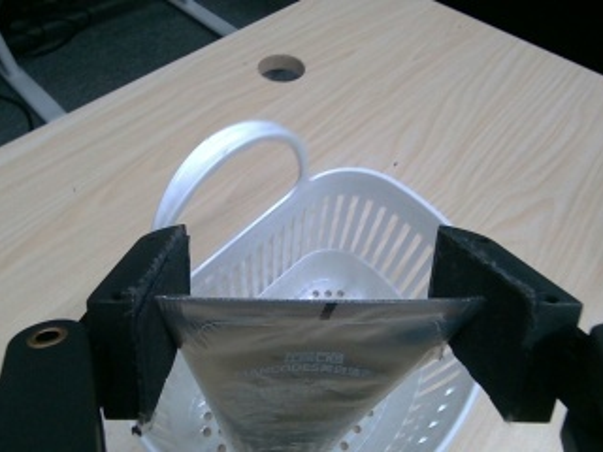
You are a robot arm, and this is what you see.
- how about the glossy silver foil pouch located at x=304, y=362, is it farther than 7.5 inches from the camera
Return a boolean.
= false
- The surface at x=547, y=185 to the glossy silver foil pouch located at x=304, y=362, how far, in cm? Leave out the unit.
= 35.8
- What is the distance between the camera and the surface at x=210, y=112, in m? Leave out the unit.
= 0.378
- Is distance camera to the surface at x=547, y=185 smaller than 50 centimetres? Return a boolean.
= true
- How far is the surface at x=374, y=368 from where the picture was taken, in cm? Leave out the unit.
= 7.8
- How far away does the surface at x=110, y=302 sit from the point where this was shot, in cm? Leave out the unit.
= 6.6
